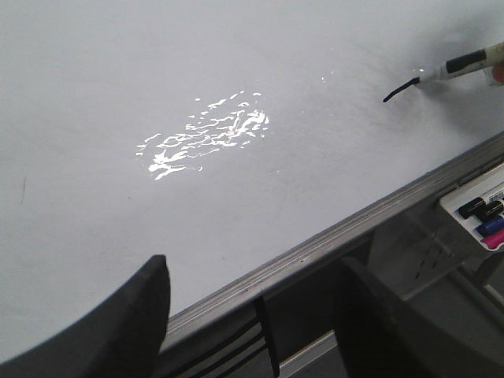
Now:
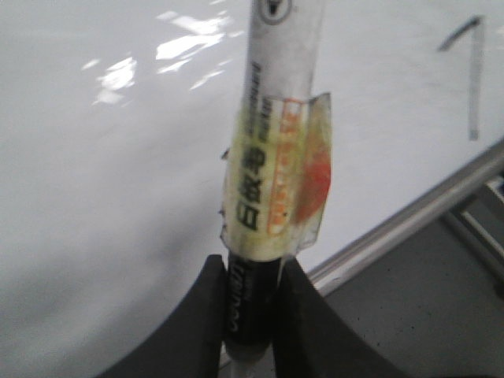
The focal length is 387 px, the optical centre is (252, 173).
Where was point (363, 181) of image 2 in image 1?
[329, 187]
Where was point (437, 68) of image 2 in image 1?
[380, 113]
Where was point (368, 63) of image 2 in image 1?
[328, 106]
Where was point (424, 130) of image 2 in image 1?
[375, 155]
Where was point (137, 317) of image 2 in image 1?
hidden
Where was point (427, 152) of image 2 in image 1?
[378, 171]
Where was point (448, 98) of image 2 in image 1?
[391, 134]
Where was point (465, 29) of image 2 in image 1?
[399, 88]
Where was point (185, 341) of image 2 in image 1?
on the gripper
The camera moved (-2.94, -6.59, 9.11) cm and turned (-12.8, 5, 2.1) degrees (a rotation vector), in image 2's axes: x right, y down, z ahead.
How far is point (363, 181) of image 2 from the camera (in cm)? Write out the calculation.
Match in image 1: (329, 187)
Lens distortion: small
With the camera's turn undone = (329, 187) rotated by (12.8, -5, -2.1) degrees = (294, 98)
Shift in y = 98 - 181 = -83 px
Pixels from centre = 98 - 173 = -75 px
Depth = (focal length * move down - pixels from centre * move ahead) / shift = (387 * (-6.59) - (-75) * 9.11) / (-83) = (-2550.33 - (-683.25)) / (-83) = -1867.08 / (-83) = 22.5 cm
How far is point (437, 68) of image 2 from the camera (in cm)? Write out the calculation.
Match in image 1: (380, 113)
Lens distortion: small
With the camera's turn undone = (380, 113) rotated by (12.8, -5, -2.1) degrees = (346, 18)
Shift in x = 346 - 437 = -91 px
Pixels from centre = 346 - 252 = 94 px
Depth = (focal length * move right - pixels from centre * move ahead) / shift = (387 * (-2.94) - 94 * 9.11) / (-91) = (-1137.78 - 856.34) / (-91) = -1994.12 / (-91) = 21.9 cm
